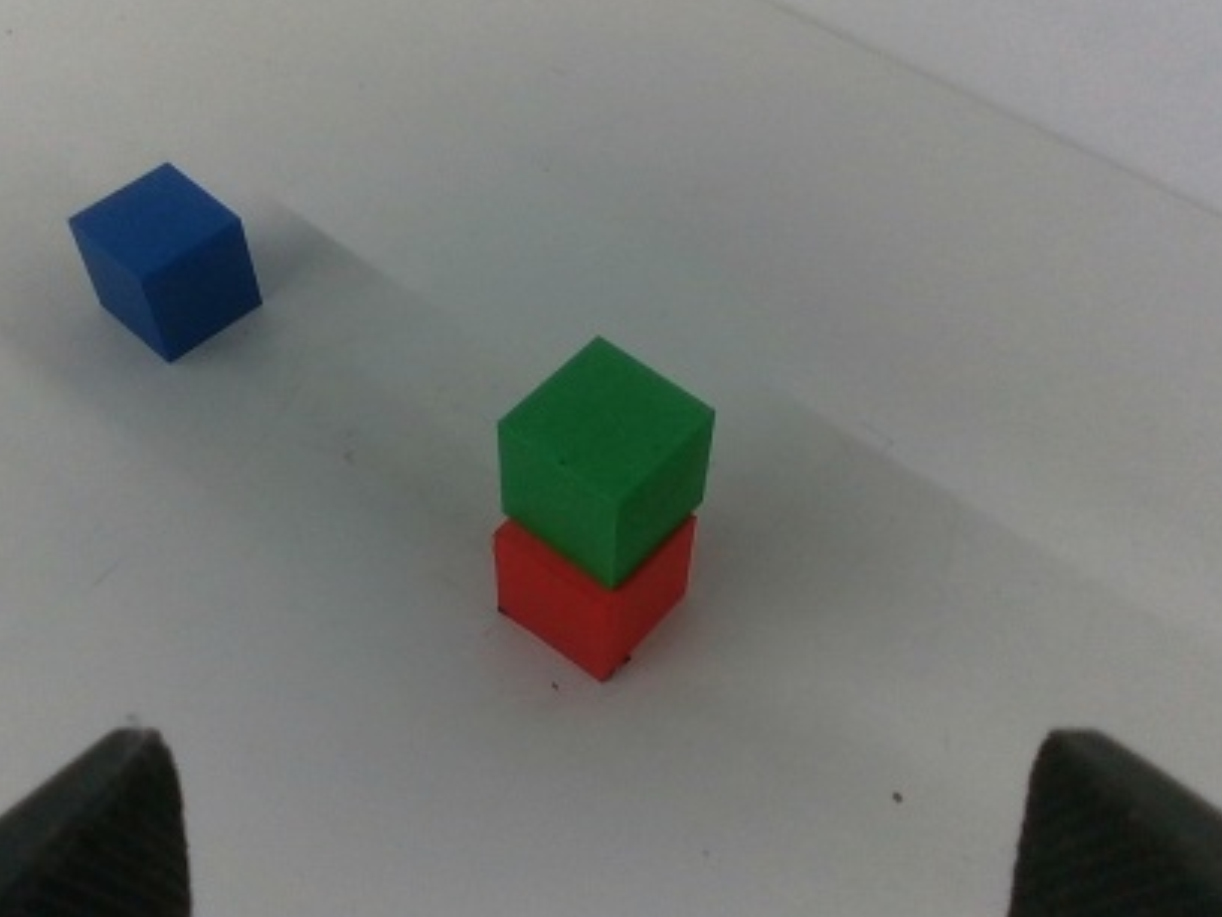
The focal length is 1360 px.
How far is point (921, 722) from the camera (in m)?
0.468
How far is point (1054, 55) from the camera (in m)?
0.622
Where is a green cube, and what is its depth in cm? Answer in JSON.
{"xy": [604, 438], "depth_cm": 40.8}
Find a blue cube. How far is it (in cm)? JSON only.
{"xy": [161, 242], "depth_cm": 54.2}
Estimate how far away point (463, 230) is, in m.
0.618
